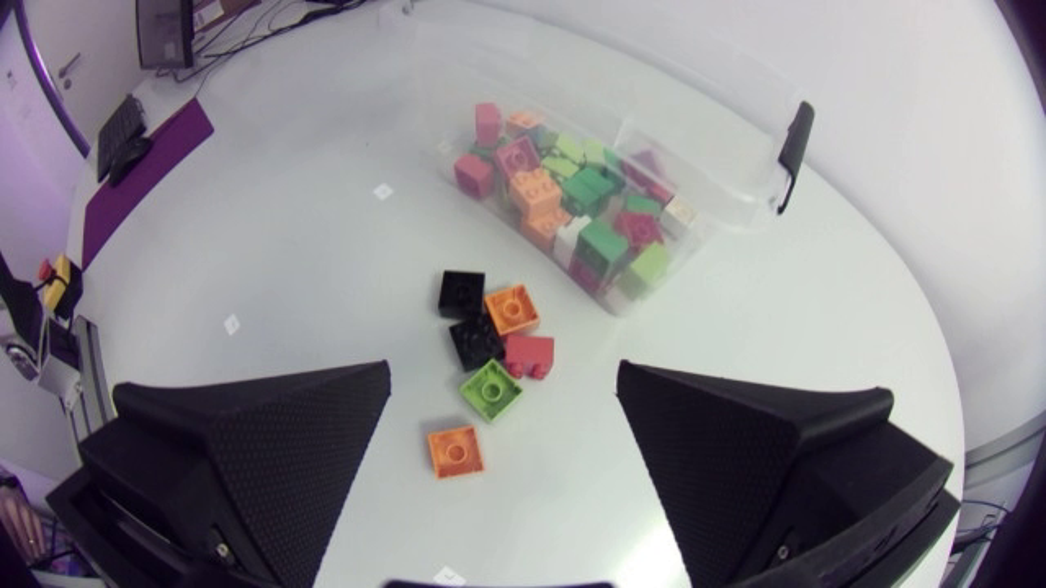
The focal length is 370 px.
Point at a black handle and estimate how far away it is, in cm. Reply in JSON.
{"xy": [793, 149], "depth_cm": 13.3}
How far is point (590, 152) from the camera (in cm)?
18.3
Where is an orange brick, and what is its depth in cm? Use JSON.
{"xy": [451, 443], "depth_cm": 22.4}
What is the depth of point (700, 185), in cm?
12.8
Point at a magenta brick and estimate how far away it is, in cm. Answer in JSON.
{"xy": [474, 172], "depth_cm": 30.3}
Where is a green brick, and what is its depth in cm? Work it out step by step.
Location: (492, 391)
Edge pixels: (474, 405), (508, 374)
Size in pixels = √((508 - 474)² + (405 - 374)²) = 46 px
True size ≈ 3.2 cm
Distance = focal length × true size / size in pixels = 370 × 3.2 / 46 = 25.7 cm
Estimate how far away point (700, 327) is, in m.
0.285
